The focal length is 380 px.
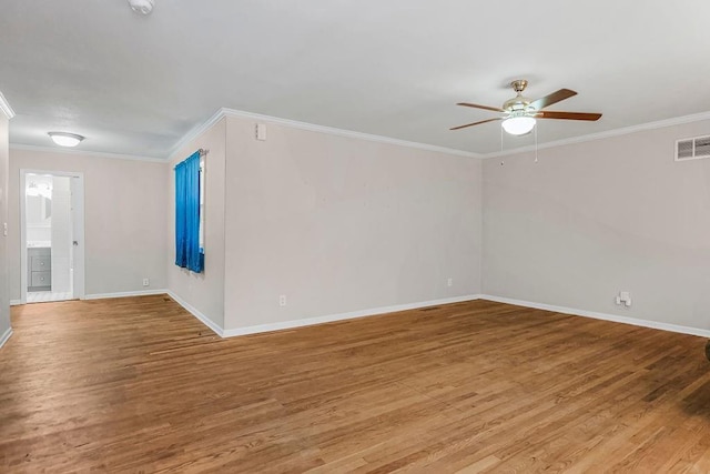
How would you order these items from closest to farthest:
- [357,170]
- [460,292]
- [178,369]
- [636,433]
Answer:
[636,433]
[178,369]
[357,170]
[460,292]

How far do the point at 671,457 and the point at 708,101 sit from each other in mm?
3726

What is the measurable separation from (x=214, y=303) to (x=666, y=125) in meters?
5.86

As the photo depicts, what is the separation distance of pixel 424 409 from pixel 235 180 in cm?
306

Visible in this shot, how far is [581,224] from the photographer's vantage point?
17.6 feet

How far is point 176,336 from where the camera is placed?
4223 millimetres

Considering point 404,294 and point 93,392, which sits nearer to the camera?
point 93,392

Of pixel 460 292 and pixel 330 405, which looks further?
pixel 460 292

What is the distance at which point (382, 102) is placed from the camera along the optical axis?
3885 mm

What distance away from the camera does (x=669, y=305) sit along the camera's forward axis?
15.1ft

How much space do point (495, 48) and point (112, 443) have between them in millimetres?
3490

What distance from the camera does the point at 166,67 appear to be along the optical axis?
119 inches

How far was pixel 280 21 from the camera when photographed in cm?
237

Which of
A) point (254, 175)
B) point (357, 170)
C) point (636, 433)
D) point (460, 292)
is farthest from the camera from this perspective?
point (460, 292)

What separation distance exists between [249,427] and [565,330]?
3923 millimetres

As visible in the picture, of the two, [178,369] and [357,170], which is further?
[357,170]

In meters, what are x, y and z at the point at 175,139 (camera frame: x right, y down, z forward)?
(-2.62, -1.43, 5.52)

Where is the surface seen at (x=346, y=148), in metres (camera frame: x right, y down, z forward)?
(-0.11, -1.20, 5.09)

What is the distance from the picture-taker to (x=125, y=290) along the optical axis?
6707 mm

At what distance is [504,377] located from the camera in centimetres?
307

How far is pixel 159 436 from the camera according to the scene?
7.08 feet

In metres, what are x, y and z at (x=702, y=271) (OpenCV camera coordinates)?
(4.01, 0.40, 4.35)

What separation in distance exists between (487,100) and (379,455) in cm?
334
